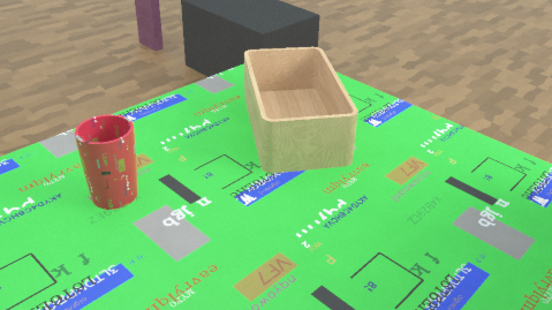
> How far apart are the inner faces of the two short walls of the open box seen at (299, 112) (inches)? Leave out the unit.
9
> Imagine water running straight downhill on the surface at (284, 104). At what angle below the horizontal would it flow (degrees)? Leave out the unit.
0
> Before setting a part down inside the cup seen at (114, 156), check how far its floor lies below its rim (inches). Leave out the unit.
4
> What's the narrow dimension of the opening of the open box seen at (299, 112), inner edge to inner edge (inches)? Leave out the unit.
5
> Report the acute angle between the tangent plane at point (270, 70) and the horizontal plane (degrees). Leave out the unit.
90
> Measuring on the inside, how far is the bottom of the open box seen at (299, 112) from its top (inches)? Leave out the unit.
3
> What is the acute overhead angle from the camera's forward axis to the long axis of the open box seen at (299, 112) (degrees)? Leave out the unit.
10
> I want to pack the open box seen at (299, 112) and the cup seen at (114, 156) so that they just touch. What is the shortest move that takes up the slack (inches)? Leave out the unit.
6
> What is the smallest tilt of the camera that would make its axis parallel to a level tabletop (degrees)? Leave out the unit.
35
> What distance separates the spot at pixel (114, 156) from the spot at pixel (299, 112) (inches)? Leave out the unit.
13
